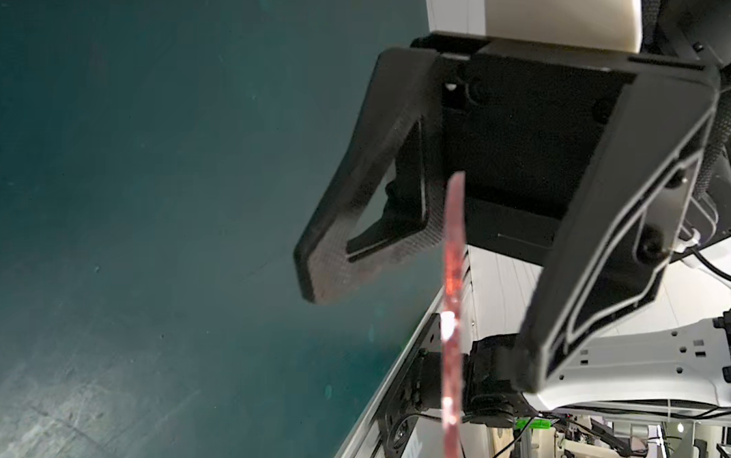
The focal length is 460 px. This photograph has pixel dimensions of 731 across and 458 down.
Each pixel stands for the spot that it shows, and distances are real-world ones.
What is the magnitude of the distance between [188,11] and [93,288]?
150mm

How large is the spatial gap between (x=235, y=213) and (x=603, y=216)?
0.810 feet

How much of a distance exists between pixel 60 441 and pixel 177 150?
138 millimetres

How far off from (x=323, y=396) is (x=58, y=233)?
231 mm

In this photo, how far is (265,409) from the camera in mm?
324

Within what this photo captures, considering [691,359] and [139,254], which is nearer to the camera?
[139,254]

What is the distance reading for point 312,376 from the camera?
374mm

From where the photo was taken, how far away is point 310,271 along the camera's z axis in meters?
0.13

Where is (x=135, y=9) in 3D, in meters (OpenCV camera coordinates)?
(-0.109, -0.101, 0.256)

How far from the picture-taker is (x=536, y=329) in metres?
0.10

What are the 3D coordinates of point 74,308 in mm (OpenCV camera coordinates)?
(-120, 32, 223)

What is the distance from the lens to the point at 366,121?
13.8 centimetres

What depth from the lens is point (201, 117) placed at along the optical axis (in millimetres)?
289

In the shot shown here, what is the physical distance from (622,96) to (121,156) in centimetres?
22.4

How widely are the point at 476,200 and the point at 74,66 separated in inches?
7.32

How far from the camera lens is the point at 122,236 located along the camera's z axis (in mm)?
243

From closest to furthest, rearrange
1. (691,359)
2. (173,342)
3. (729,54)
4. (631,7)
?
1. (631,7)
2. (729,54)
3. (173,342)
4. (691,359)

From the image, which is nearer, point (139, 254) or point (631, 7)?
point (631, 7)

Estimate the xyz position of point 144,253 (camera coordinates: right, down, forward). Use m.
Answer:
(-0.106, 0.012, 0.253)

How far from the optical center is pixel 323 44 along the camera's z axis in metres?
0.41

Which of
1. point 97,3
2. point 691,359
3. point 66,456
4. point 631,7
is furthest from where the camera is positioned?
point 691,359

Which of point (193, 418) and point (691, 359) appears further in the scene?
point (691, 359)

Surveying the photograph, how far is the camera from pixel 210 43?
0.30 metres
